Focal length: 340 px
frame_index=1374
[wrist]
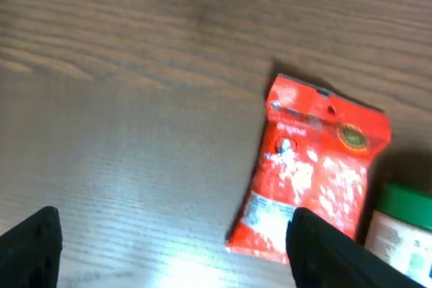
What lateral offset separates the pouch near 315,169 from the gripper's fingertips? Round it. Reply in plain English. 12 centimetres right.
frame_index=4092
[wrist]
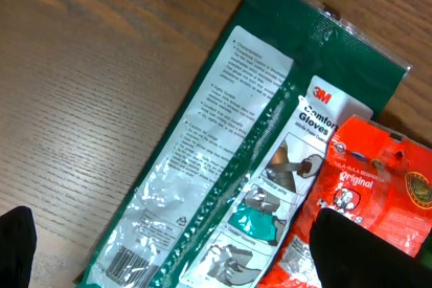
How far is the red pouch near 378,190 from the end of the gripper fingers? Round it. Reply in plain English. 22 centimetres, roughly.
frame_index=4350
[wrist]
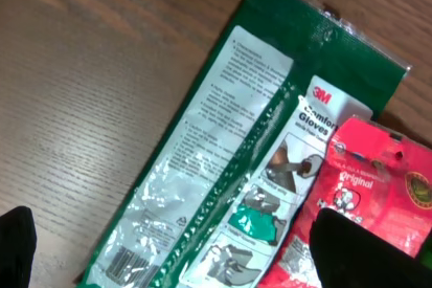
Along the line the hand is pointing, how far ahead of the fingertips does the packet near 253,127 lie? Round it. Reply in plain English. Something like 15 centimetres.
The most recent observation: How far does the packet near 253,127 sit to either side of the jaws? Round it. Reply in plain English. Should be 6 centimetres right.
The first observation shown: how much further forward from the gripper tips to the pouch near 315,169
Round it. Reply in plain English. 16 centimetres from the fingertips.
